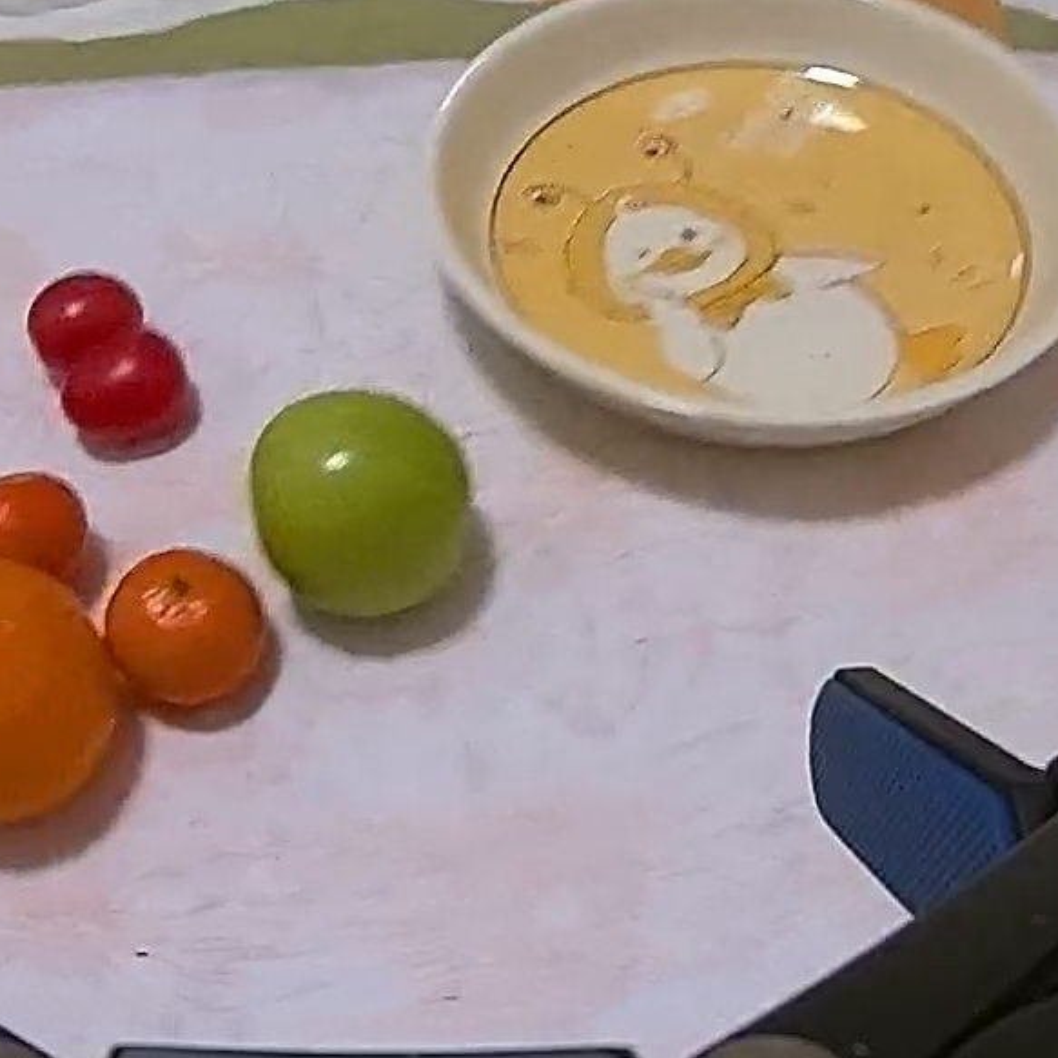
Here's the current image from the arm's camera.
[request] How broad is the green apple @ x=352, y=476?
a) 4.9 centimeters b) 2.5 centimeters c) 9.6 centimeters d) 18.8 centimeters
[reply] a
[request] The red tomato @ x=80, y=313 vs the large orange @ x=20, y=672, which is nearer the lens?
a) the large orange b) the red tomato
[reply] a
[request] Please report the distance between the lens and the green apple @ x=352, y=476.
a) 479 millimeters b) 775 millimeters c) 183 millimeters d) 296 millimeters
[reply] d
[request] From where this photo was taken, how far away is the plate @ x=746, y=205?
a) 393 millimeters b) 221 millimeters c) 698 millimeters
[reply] a
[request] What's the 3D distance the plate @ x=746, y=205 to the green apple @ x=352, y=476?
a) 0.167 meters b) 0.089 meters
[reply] a
